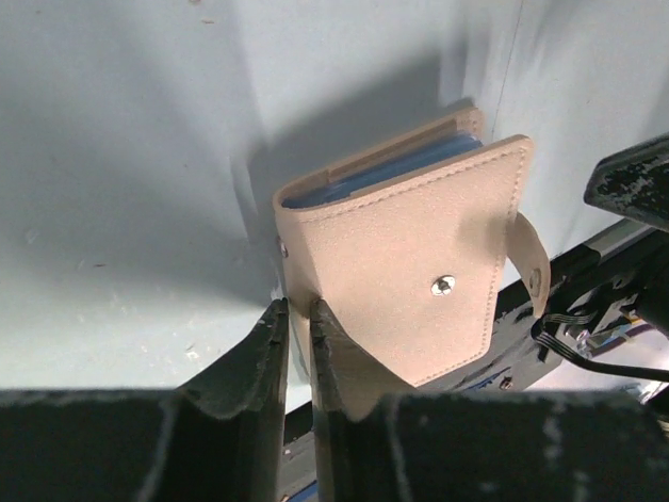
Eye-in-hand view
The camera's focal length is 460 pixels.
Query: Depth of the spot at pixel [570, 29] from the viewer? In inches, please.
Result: 6.1 in
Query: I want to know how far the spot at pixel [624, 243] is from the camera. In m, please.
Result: 0.289 m
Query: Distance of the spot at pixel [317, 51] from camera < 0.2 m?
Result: yes
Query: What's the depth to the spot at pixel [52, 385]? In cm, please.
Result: 12.1 cm
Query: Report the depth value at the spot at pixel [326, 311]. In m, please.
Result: 0.132 m
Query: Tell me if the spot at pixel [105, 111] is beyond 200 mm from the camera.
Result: no
